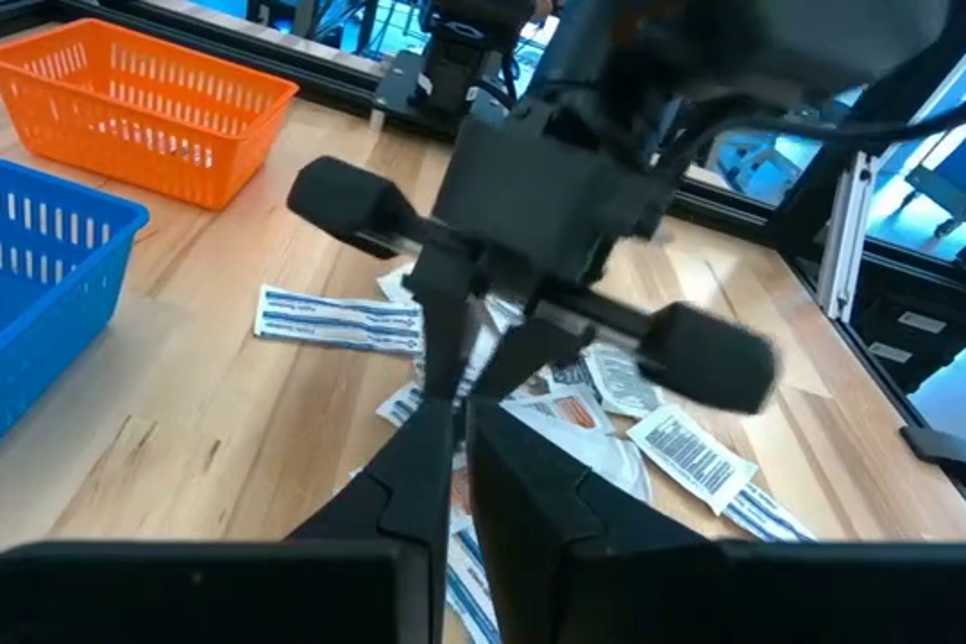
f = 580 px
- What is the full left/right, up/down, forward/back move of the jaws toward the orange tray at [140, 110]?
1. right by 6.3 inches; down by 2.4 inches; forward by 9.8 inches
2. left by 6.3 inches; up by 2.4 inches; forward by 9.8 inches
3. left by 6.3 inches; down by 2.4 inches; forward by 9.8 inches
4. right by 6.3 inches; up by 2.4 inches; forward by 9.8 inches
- 2
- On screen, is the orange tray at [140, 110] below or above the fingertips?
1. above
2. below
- 1
